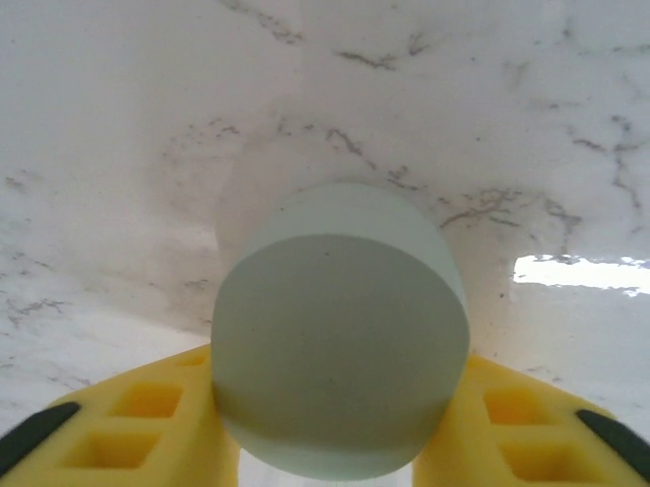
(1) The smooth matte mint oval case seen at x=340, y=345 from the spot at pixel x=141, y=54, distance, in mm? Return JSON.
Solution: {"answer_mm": 58}
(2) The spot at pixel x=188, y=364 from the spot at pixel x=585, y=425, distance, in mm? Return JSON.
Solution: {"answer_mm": 67}
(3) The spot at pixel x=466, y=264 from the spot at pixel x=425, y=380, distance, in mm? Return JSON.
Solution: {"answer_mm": 27}
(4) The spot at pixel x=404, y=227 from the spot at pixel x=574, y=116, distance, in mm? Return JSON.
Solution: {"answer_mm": 32}
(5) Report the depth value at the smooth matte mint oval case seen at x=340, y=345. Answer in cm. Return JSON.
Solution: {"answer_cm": 5.9}
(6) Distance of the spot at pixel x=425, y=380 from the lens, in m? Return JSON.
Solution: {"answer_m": 0.062}
